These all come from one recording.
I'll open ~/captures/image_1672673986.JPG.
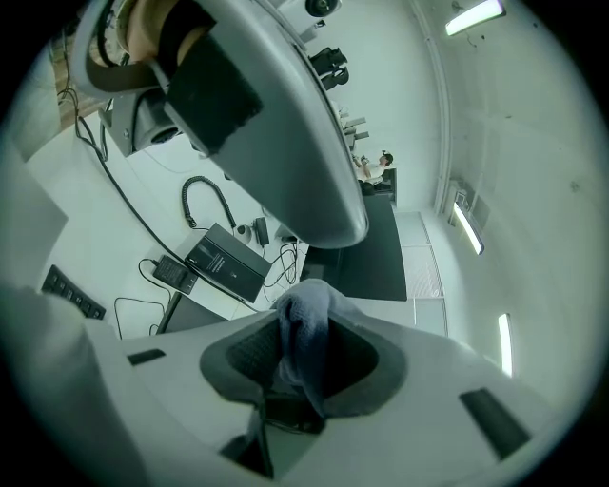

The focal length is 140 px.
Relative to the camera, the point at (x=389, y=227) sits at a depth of 565 millimetres.
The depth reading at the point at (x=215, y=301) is 330 millimetres.
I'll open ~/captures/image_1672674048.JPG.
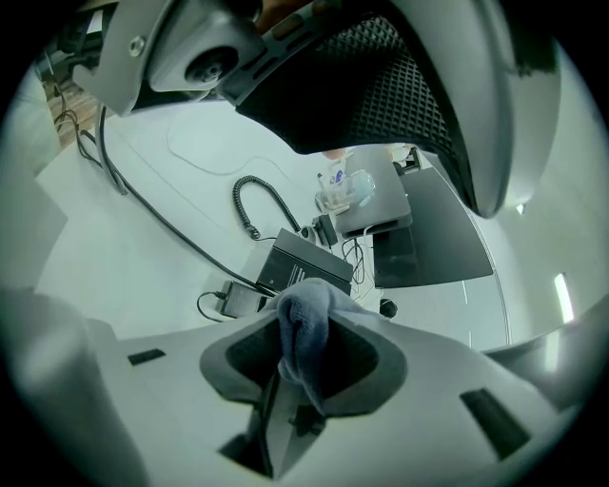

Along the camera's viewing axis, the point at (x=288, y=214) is 332 millimetres out.
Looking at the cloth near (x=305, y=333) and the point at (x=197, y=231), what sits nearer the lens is the cloth near (x=305, y=333).
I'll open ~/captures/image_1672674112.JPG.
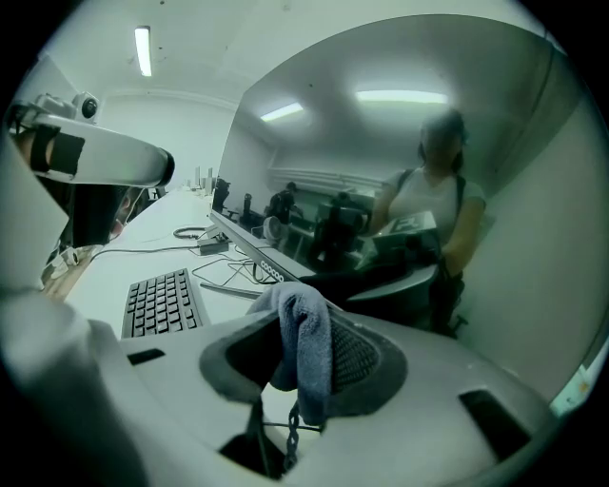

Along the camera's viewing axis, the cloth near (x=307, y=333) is 76 millimetres out.
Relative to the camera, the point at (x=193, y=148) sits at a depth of 2497 millimetres.
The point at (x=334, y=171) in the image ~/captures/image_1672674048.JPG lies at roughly 621 millimetres from the camera.
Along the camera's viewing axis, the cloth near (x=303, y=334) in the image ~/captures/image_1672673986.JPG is 80 millimetres out.
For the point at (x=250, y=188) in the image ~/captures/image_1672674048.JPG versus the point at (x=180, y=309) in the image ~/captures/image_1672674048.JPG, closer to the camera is the point at (x=180, y=309) in the image ~/captures/image_1672674048.JPG.
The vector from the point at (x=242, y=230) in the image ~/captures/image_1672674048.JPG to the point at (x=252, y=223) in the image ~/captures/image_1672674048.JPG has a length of 28 millimetres.
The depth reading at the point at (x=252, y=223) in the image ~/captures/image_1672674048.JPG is 263 millimetres.
